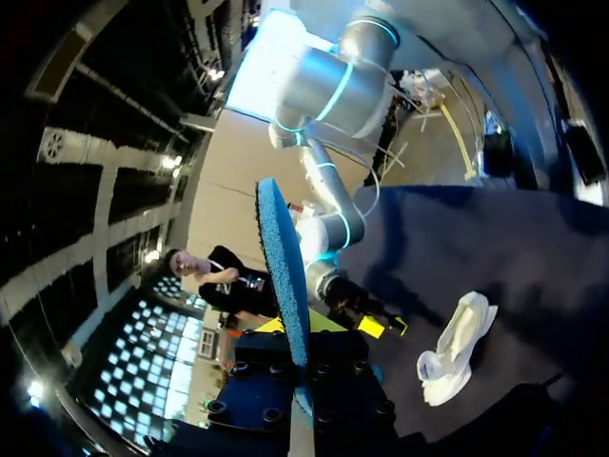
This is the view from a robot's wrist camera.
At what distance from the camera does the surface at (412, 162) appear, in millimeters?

The depth is 1693 mm.

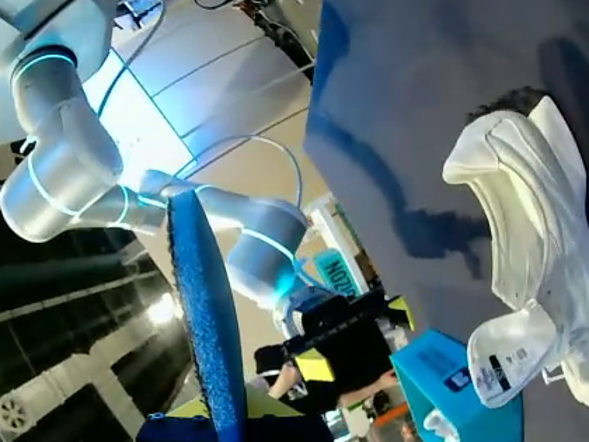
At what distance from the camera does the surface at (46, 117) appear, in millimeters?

The depth is 284 mm.

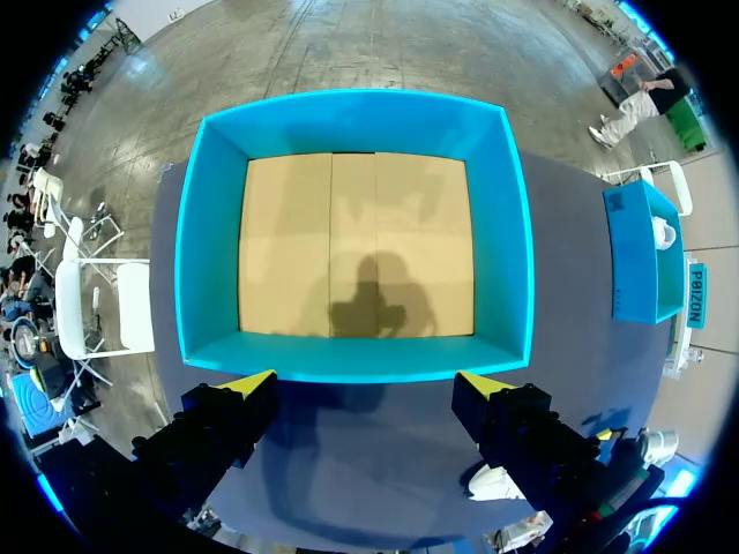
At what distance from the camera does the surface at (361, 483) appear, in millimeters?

The depth is 344 mm.

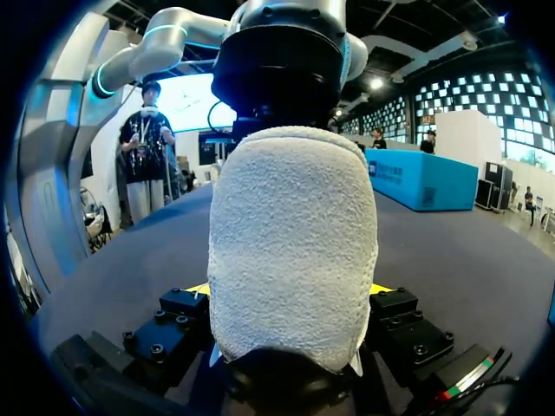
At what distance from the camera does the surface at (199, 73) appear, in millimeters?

The depth is 1345 mm.

